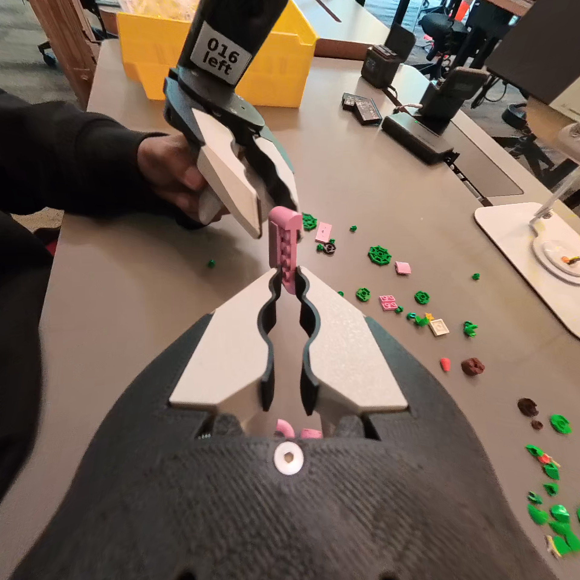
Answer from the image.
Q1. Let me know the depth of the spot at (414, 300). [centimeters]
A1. It's 28 centimeters away.

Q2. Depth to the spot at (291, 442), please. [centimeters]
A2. I'd estimate 5 centimeters.

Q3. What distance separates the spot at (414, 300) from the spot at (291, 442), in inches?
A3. It's about 11 inches.

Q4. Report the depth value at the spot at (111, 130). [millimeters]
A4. The depth is 242 millimeters.

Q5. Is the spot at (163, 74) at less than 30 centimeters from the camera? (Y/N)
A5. N

